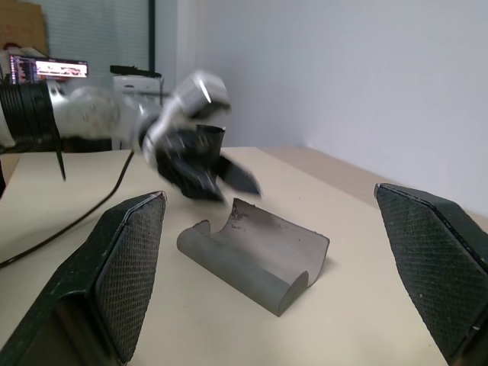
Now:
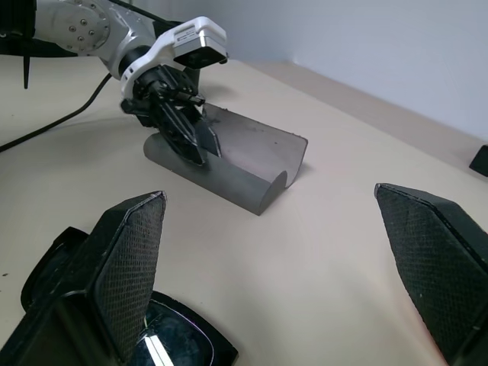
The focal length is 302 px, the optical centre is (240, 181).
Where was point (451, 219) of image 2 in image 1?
on the gripper
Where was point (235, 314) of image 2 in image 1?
out of view
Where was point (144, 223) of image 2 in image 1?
on the gripper
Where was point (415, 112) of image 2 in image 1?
[434, 194]
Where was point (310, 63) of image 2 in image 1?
[325, 147]
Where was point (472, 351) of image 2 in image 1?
on the gripper
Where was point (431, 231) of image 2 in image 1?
on the gripper
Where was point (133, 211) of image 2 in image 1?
on the gripper
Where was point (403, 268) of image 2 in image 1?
on the gripper
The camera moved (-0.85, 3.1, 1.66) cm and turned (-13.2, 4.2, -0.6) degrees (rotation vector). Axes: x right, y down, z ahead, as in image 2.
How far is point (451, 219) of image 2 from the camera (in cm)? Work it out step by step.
Match in image 1: it moves with the camera, so can't triangulate
Depth: about 6.9 cm
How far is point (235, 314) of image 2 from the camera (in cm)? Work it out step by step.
Match in image 1: out of view, so can't triangulate
Depth: about 20.3 cm
